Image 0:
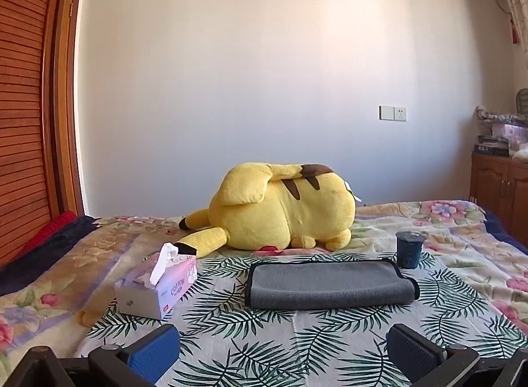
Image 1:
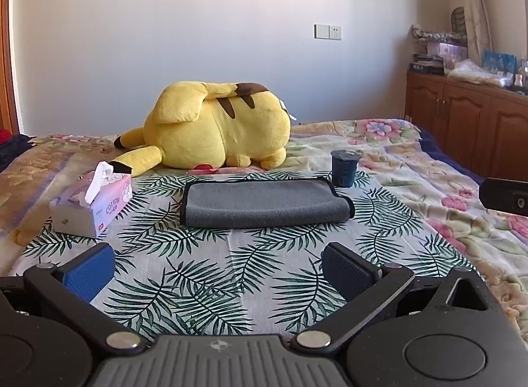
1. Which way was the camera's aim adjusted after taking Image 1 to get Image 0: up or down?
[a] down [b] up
[b] up
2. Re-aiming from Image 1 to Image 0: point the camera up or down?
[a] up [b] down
[a] up
